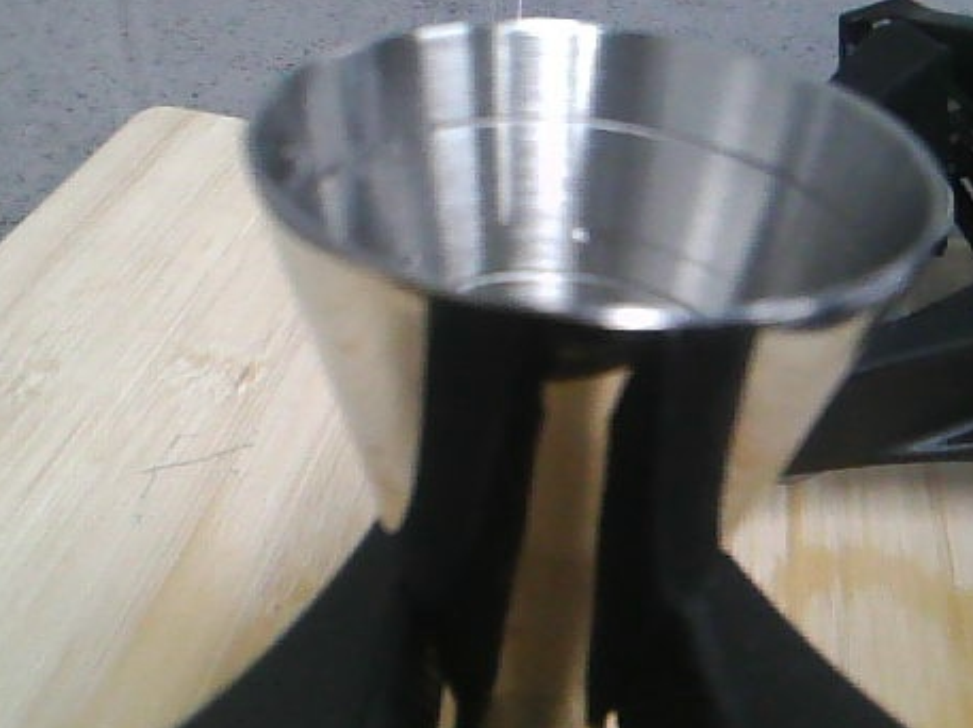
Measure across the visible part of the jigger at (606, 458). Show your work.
Physical size ≈ 6.1 cm
Endpoints: (596, 26), (613, 718)
Size in the image = √((613 - 596)² + (718 - 26)²) = 692 px
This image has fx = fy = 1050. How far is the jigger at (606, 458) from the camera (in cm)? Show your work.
Distance from the camera = focal length · physical size / size in the image = 1050 · 6.1 / 692 = 9.3 cm
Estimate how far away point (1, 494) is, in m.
0.192
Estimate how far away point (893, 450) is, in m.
0.190
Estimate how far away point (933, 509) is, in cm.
20.8
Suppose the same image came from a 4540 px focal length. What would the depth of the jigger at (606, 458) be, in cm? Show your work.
Distance from the camera = focal length · physical size / size in the image = 4540 · 6.1 / 692 = 40.0 cm
